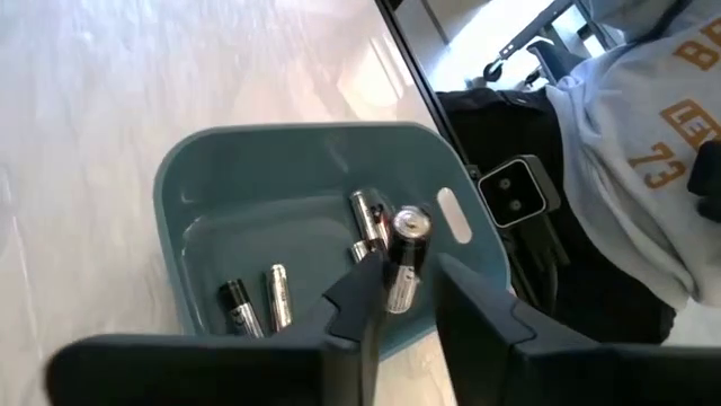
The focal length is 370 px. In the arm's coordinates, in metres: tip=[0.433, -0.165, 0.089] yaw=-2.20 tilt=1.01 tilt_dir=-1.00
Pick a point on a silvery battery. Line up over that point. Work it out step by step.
Silvery battery: at (402, 258)
Spot straight below the gripper: (290, 332)
Offset right in the image ≈ -0.009 m (measured in the arm's xy plane; from this camera angle, the point appears right of the landing spot)
Offset up in the image ≈ -0.004 m
Image right, in the arm's axes = (cos(yaw), sin(yaw)) = (cos(-2.20), sin(-2.20)) = (-0.589, -0.808)
Image up, in the arm's axes = (-sin(yaw), cos(yaw)) = (0.808, -0.589)
Move = offset right × image right + offset up × image up = -0.009 × (-0.589, -0.808) + (-0.004) × (0.808, -0.589) = (0.002, 0.010) m
Target = tip + move = (0.433, -0.165) + (0.002, 0.010) = (0.435, -0.155) m
Length of the move = √(0.002² + 0.010²) = 0.010 m
Lined up before moving (within 0.02 m)? 0.010 < 0.02, so yes
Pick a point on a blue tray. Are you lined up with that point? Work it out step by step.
Blue tray: at (304, 236)
Spot straight below the gripper: (290, 332)
Offset right in the image ≈ 0.000 m
Offset up in the image ≈ 0.049 m
Image right, in the arm's axes = (cos(yaw), sin(yaw)) = (cos(-2.20), sin(-2.20)) = (-0.589, -0.808)
Image up, in the arm's axes = (-sin(yaw), cos(yaw)) = (0.808, -0.589)
Move = offset right × image right + offset up × image up = 0.000 × (-0.589, -0.808) + 0.049 × (0.808, -0.589) = (0.040, -0.029) m
Target = tip + move = (0.433, -0.165) + (0.040, -0.029) = (0.473, -0.194) m
Length of the move = √(0.040² + (-0.029)²) = 0.049 m
Lined up (within 0.02 m)? 0.049 ≥ 0.02, so no
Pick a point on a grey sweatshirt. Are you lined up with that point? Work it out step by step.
Grey sweatshirt: at (642, 134)
Spot straight below the gripper: (290, 332)
Offset right in the image ≈ 0.285 m
Offset up in the image ≈ 0.193 m
Image right, in the arm's axes = (cos(yaw), sin(yaw)) = (cos(-2.20), sin(-2.20)) = (-0.589, -0.808)
Image up, in the arm's axes = (-sin(yaw), cos(yaw)) = (0.808, -0.589)
Move = offset right × image right + offset up × image up = 0.285 × (-0.589, -0.808) + 0.193 × (0.808, -0.589) = (-0.012, -0.344) m
Target = tip + move = (0.433, -0.165) + (-0.012, -0.344) = (0.421, -0.509) m
Length of the move = √((-0.012)² + (-0.344)²) = 0.344 m
Lined up (within 0.02 m)? 0.344 ≥ 0.02, so no
